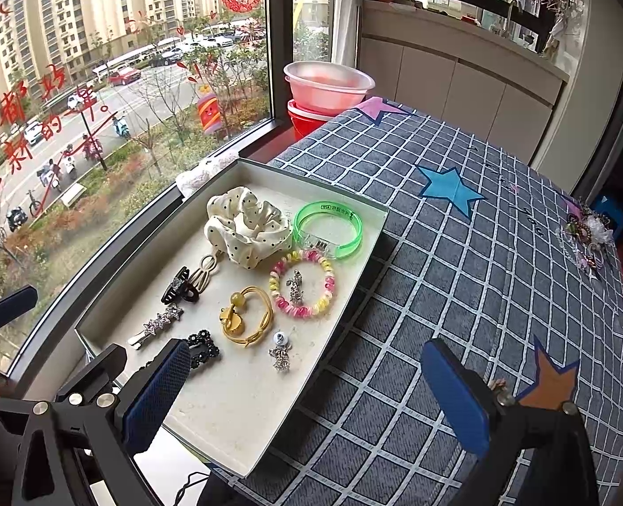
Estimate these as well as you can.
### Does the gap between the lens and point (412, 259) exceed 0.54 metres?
No.

